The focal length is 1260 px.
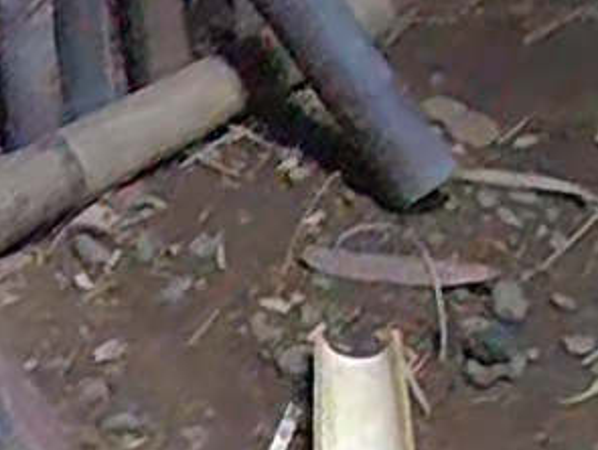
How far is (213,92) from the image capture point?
131.1 centimetres

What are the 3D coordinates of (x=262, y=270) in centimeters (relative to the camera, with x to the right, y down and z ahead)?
(-3.4, 4.2, 116.6)

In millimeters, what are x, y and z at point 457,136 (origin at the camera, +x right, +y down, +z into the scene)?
(174, -97, 1396)

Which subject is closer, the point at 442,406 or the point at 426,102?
the point at 442,406

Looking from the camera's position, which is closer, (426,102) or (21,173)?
(21,173)

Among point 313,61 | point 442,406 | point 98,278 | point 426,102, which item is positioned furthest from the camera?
point 426,102

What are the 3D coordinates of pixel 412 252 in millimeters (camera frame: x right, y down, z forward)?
(107, 26, 1193)

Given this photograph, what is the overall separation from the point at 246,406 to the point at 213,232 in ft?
0.719

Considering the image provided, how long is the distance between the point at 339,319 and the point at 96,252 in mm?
246

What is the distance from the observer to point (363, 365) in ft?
3.377

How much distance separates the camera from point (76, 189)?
115.1 centimetres

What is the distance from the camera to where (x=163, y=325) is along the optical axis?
110.6 cm

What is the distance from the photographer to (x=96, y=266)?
116.1 cm

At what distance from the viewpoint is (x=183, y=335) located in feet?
3.610

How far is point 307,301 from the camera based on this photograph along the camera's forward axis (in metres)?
1.125

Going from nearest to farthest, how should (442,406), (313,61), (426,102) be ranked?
(442,406) < (313,61) < (426,102)

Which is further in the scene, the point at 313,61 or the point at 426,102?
the point at 426,102

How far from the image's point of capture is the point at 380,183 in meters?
1.234

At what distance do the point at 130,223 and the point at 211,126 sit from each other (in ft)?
0.516

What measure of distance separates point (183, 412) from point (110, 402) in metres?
0.061

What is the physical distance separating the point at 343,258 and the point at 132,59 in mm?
331

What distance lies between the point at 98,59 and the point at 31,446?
1.680ft

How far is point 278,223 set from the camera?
4.064 ft
